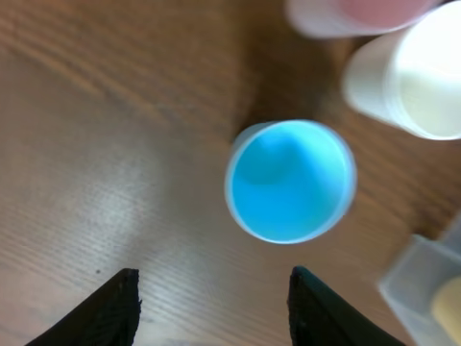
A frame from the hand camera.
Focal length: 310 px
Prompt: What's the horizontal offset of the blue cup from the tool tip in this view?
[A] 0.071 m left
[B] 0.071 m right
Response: [B]

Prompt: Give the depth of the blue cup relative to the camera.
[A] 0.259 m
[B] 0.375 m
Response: [A]

